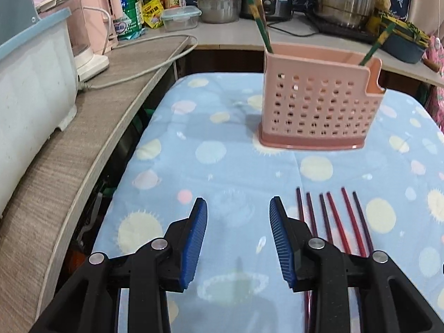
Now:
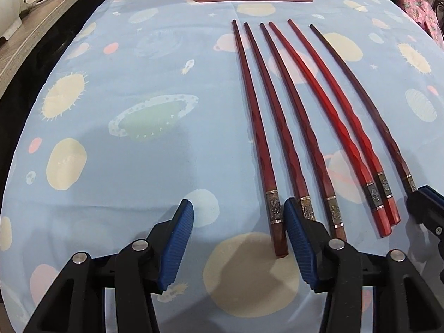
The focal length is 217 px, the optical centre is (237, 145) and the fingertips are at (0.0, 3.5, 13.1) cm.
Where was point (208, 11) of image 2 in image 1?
[275, 167]
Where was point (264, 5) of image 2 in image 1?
[323, 162]
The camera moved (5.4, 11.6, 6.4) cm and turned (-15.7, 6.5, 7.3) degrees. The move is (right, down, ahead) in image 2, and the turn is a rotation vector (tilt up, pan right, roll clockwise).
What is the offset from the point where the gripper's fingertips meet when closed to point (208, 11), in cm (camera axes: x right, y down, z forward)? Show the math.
In image 1: (275, 167)
Lens distortion: too large to triangulate
Depth by eye ~ 24.2 cm
Right of the camera ~ -3.8 cm
Down from the camera ~ -17.5 cm
Offset = (right, down, depth) - fingertips = (-3.8, -17.5, 24.2) - (0.0, 3.5, 13.1) = (-3.8, -21.0, 11.1) cm
Would closing now pinch that exact spot? no
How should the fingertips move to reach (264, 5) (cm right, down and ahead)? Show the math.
In image 1: (323, 162)
Lens distortion: too large to triangulate
Depth by eye ~ 25.1 cm
Right of the camera ~ 3.6 cm
Down from the camera ~ -19.1 cm
Offset = (right, down, depth) - fingertips = (3.6, -19.1, 25.1) - (0.0, 3.5, 13.1) = (3.6, -22.6, 12.0) cm
Would closing now pinch that exact spot? no
